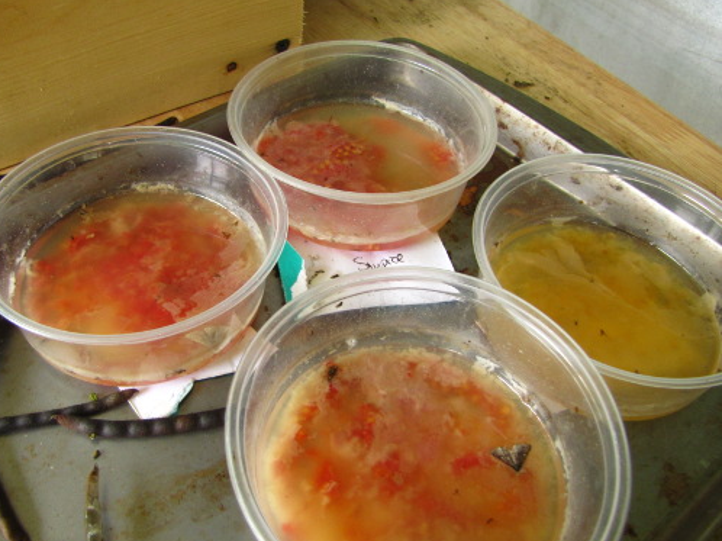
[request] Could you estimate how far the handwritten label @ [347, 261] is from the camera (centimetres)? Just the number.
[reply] 33.7
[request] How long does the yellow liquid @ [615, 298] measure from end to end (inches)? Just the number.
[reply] 3.5
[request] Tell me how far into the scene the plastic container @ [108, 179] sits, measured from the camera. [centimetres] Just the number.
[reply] 34.6
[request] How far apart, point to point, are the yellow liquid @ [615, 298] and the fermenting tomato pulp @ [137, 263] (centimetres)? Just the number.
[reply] 17.4
